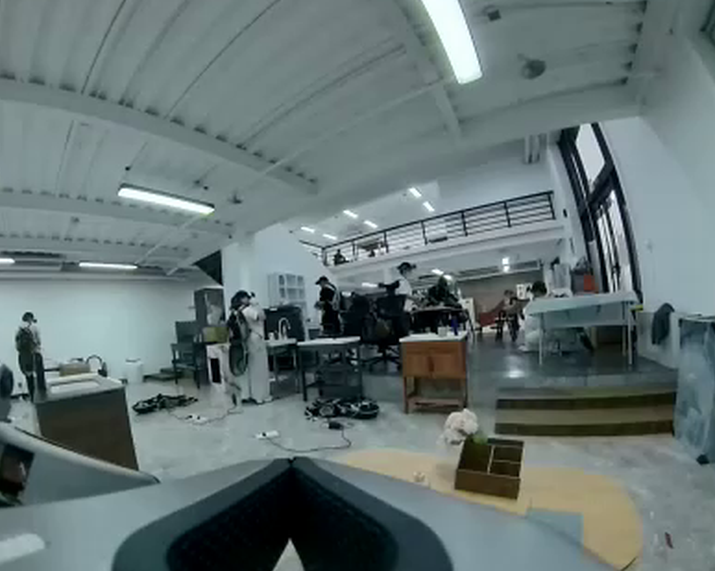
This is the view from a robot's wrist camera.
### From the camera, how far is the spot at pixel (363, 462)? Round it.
36 inches from the camera.

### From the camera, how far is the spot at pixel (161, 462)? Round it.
59 inches from the camera.

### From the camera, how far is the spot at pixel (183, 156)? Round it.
94 inches from the camera.

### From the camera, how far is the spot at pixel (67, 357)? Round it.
137 inches from the camera.

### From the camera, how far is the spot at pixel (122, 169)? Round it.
88 inches from the camera.

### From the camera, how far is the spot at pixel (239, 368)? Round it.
129 inches from the camera.

